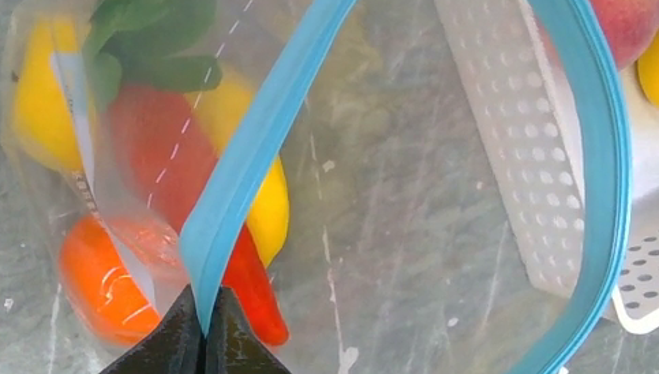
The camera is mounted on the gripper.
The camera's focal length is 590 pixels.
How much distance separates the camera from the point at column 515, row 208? I'd estimate 419 millimetres.
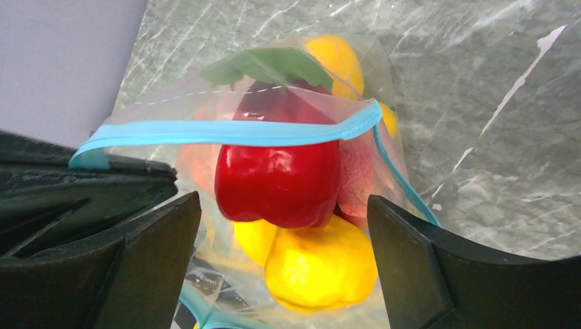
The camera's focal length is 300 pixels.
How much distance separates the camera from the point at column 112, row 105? I'd estimate 555 millimetres.
